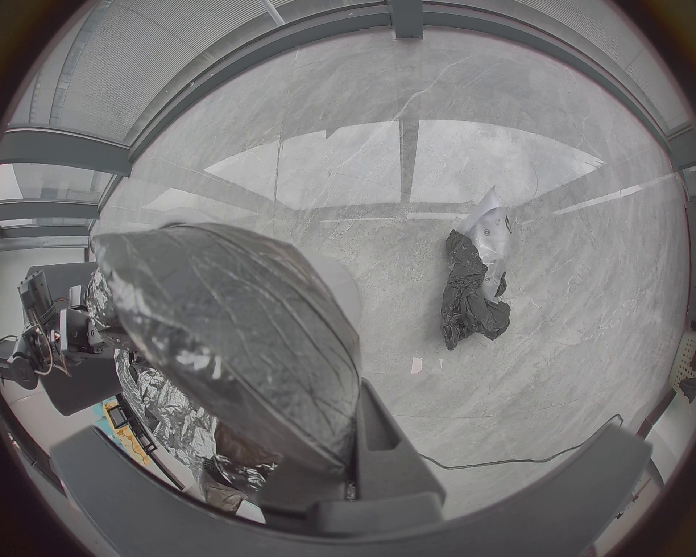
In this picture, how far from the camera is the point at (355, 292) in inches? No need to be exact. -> 12
